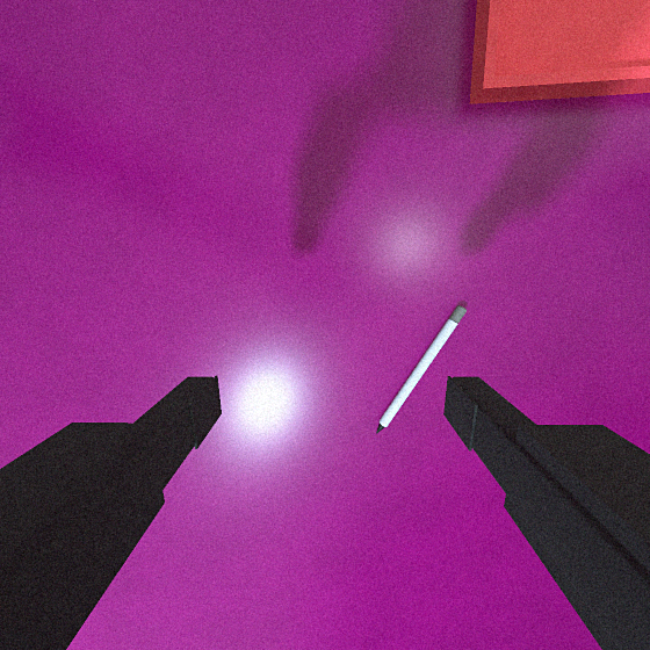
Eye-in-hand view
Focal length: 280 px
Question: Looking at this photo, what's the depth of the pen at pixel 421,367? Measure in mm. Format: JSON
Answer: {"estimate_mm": 222}

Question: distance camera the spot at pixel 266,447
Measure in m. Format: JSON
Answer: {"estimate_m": 0.254}

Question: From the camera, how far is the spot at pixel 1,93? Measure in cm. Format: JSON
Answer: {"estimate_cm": 19.5}

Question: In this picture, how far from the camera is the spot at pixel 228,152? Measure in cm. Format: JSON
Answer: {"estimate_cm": 19.8}

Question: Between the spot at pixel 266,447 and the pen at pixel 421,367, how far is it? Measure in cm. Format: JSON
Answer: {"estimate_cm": 15.5}

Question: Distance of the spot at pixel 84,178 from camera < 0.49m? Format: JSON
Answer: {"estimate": true}

